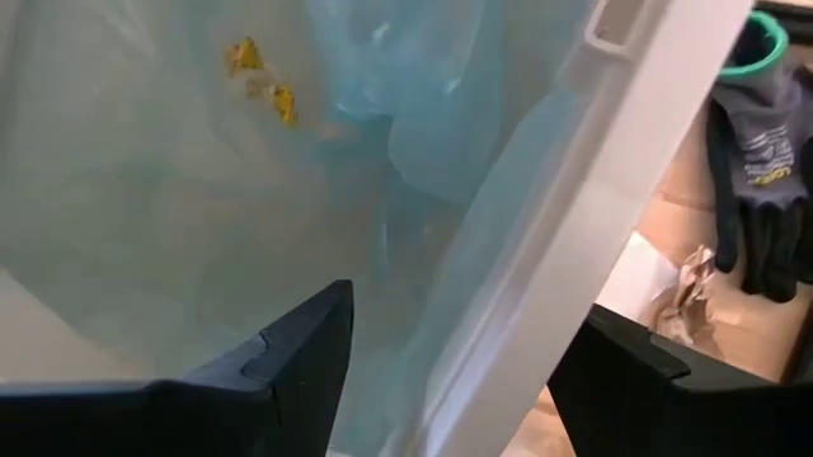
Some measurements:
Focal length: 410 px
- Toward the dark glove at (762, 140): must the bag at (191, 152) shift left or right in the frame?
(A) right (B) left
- A
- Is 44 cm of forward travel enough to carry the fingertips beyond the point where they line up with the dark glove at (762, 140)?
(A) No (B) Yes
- B
